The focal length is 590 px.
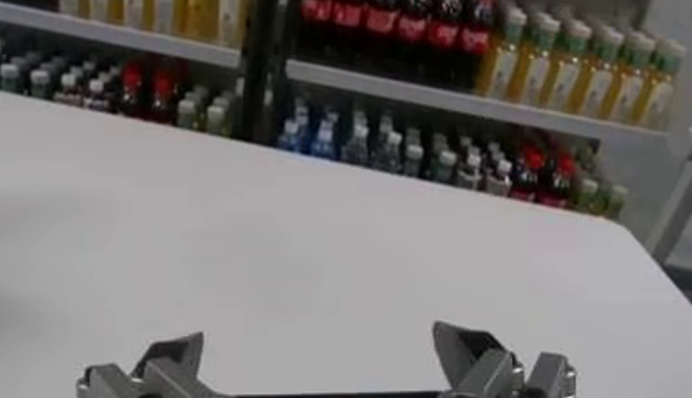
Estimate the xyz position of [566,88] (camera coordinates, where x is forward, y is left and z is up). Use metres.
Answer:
(1.361, -0.495, 0.248)

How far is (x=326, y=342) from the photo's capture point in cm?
39.4

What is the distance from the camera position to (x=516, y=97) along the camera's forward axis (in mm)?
1370

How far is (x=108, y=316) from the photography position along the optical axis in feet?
1.206

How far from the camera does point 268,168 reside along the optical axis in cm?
61.3

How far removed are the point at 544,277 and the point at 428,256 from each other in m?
0.109

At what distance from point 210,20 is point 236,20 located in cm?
6.3

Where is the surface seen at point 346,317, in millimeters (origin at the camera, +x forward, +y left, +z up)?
(422, 1, -86)

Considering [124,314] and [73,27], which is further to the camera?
[73,27]

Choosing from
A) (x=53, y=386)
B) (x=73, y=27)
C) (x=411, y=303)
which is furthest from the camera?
(x=73, y=27)

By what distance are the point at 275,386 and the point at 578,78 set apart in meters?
1.212

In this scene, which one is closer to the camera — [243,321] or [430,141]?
[243,321]

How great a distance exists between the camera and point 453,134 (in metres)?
1.568

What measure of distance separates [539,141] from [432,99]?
1.241ft

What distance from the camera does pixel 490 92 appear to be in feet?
4.473

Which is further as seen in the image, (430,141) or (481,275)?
(430,141)

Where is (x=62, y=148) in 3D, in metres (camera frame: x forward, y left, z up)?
(0.552, 0.277, 0.049)

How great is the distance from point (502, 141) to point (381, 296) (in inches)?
47.11

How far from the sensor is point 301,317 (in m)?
0.411

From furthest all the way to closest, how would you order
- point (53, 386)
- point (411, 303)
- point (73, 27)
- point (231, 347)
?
point (73, 27) > point (411, 303) > point (231, 347) > point (53, 386)

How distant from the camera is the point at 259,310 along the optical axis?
1.338 ft

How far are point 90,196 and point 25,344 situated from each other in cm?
18.2

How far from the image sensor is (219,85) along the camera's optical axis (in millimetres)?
1548
